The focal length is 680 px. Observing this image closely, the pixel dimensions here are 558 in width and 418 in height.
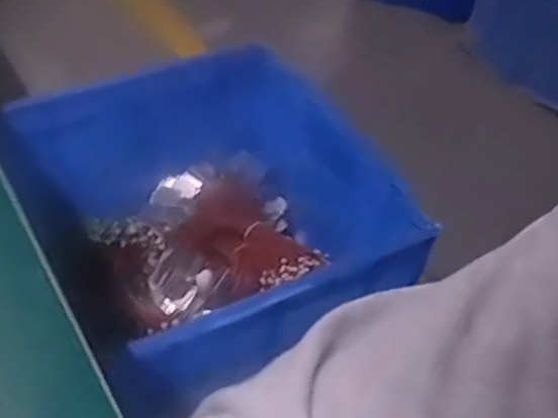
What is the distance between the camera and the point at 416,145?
2.228 meters

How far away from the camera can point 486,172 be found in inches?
79.89

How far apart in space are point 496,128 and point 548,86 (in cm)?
26.0

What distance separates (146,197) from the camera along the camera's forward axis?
1000 mm

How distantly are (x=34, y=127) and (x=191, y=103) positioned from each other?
0.711 ft

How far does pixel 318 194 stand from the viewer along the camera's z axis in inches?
39.22

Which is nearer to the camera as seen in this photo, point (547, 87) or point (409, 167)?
point (547, 87)

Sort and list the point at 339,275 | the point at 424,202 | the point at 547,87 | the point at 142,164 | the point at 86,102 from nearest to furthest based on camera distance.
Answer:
the point at 339,275 → the point at 86,102 → the point at 142,164 → the point at 547,87 → the point at 424,202

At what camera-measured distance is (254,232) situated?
931 millimetres

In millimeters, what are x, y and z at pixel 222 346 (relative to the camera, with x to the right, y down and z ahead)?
(-56, 138, 675)

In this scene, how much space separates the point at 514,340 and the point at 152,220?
0.823m

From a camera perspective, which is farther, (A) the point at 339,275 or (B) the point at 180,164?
(B) the point at 180,164

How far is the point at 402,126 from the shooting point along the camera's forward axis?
2223 millimetres

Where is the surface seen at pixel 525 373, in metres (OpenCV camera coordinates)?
(0.071, 0.047, 0.200)

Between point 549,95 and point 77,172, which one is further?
point 549,95

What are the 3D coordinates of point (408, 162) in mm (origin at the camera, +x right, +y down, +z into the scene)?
(421, -152, 2261)

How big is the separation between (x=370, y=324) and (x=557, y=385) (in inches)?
3.75

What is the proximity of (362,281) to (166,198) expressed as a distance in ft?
1.223

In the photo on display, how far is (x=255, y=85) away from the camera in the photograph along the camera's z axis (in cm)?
95.3

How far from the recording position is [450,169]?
2.130 metres

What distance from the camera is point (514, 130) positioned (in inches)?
73.99

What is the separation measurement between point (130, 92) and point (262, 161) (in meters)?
0.223

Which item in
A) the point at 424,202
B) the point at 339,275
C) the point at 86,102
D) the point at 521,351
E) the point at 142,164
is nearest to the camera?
the point at 521,351
